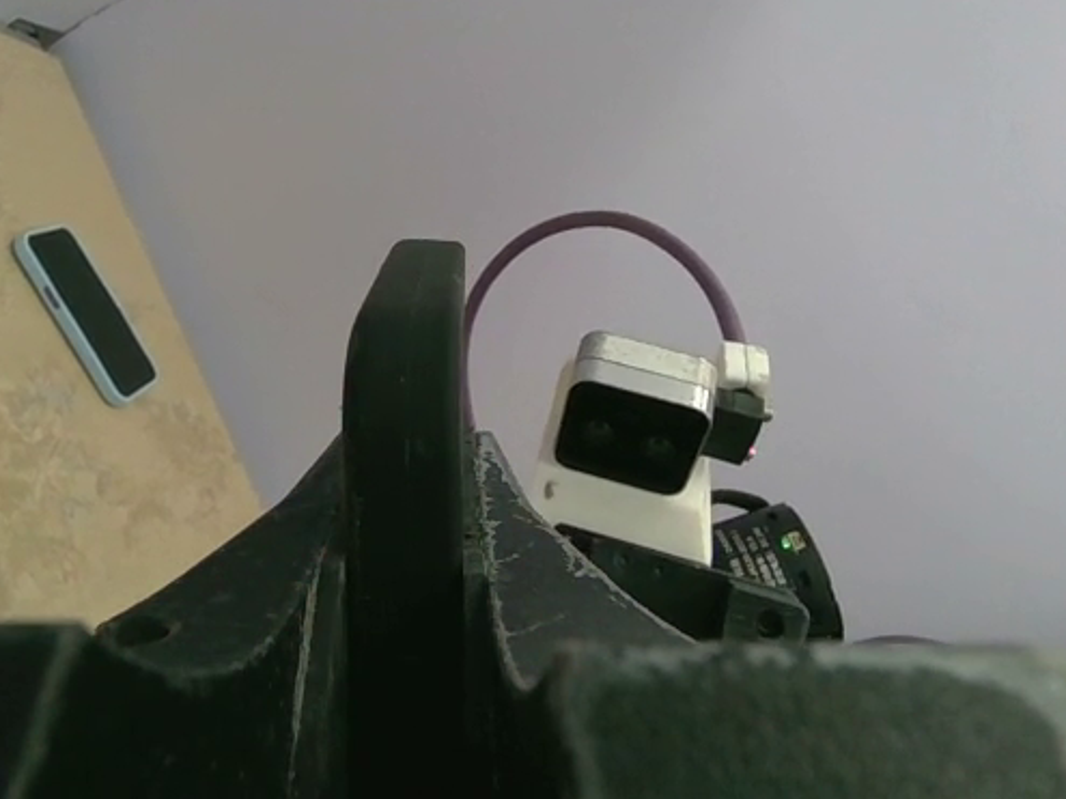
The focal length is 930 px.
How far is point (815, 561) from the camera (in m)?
0.337
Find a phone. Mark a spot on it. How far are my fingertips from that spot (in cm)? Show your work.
Where the fingertips would meet: at (420, 446), depth: about 14.8 cm
Phone: at (48, 248), depth: about 72.3 cm
Ahead = object depth - fingertip depth = 72.3 - 14.8 = 57.5 cm
Right of the fingertips: about -32.3 cm
Down from the fingertips: about -6.0 cm
Distance = sqrt(ahead^2 + right^2 + down^2) = sqrt(57.5^2 + (-32.3)^2 + (-6.0)^2) = 66.2 cm
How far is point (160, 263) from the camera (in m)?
0.901
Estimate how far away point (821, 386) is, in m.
0.779
